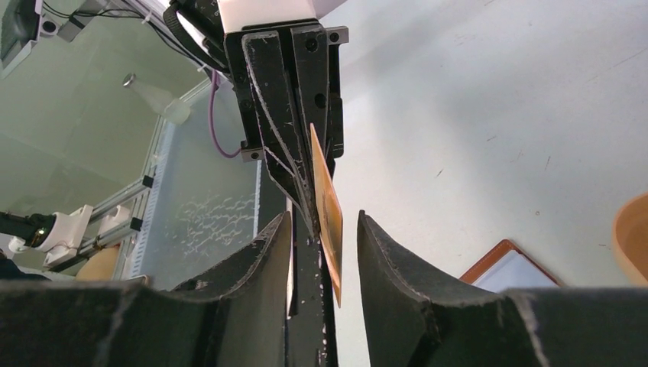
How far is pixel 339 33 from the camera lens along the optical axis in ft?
0.685

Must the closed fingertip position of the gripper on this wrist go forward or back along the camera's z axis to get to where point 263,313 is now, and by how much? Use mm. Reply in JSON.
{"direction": "back", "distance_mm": 72}

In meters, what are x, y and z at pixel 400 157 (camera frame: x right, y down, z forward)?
(0.101, -0.036, 0.453)

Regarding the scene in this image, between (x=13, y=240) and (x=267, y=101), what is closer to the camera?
(x=267, y=101)

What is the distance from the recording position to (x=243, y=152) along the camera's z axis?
0.247m

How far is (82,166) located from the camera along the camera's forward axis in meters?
1.431

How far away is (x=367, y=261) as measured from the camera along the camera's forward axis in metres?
0.107

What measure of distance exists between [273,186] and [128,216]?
1.553ft

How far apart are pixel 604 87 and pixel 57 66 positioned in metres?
1.747

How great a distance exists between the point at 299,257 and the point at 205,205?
0.936 ft

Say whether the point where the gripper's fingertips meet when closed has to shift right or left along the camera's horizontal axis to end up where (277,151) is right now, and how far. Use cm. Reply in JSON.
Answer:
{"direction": "left", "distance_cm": 3.3}

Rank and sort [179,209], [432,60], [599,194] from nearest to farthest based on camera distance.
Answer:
[599,194]
[432,60]
[179,209]

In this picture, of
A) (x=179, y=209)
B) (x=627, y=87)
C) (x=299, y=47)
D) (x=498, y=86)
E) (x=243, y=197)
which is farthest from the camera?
(x=179, y=209)

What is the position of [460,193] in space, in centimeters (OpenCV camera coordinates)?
(15.6, 1.1, 38.4)

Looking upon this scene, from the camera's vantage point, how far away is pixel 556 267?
0.300 metres

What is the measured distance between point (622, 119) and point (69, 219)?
118.0 centimetres

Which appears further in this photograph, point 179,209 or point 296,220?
point 179,209

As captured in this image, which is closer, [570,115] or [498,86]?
[570,115]

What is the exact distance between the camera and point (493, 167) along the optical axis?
1.229 ft

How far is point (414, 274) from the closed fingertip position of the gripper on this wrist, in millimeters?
71

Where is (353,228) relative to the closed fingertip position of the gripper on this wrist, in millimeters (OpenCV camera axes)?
(37, 44, 297)

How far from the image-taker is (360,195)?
0.464 meters

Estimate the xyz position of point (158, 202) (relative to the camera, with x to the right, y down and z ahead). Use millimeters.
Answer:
(-403, 46, 784)

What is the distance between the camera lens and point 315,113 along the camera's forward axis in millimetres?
202

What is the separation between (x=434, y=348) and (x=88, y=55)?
70.79 inches

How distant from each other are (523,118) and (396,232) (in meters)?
0.198

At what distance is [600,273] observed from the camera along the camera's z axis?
11.08 inches
